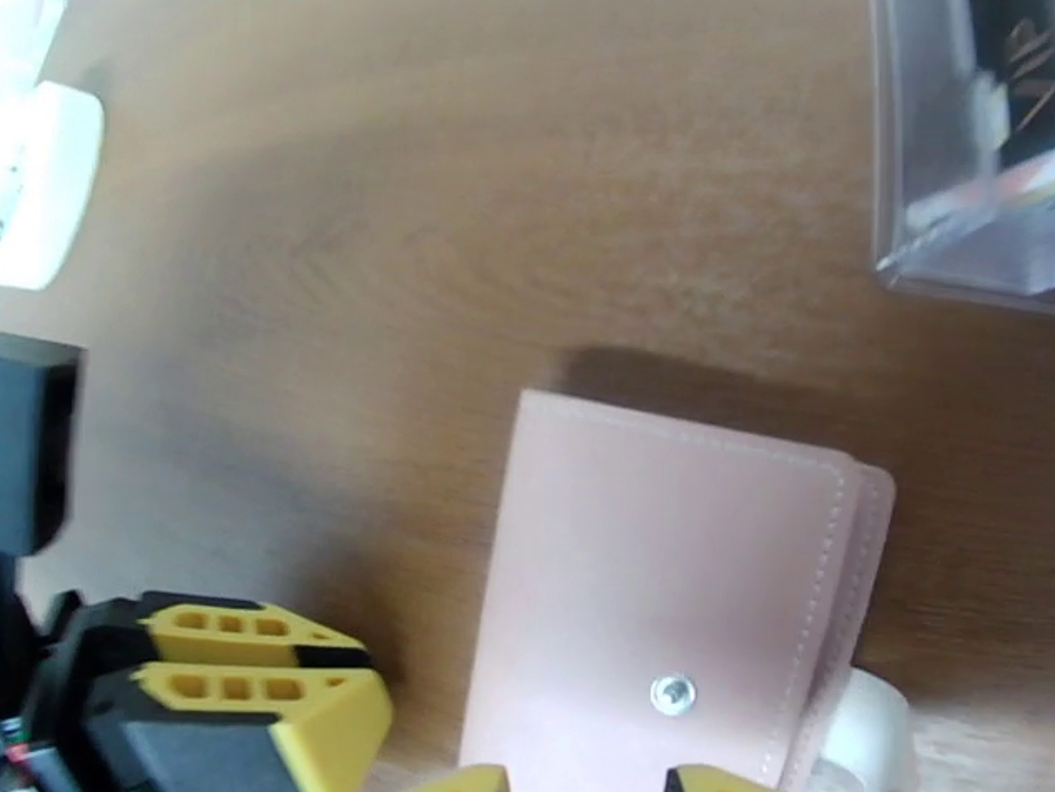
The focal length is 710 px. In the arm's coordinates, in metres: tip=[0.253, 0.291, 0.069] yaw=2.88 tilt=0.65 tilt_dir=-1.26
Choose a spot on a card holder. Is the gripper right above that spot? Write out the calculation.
Card holder: pixel (681, 569)
Going straight down, the gripper lands at: (710, 686)
Error right in the picture ≈ -0.005 m
Error up in the picture ≈ 0.023 m
Picture right, in the arm's axes = (cos(yaw), sin(yaw)) = (cos(2.88), sin(2.88)) = (-0.966, 0.259)
Picture up, in the arm's axes = (-sin(yaw), cos(yaw)) = (-0.259, -0.966)
Move = error right × picture right + error up × picture up = -0.005 × (-0.966, 0.259) + 0.023 × (-0.259, -0.966) = (-0.001, -0.024) m
Target = tip + move = (0.253, 0.291) + (-0.001, -0.024) = (0.252, 0.267) m
Distance to move = √((-0.001)² + (-0.024)²) = 0.024 m
Lined up (within 0.02 m)? 0.024 ≥ 0.02, so no
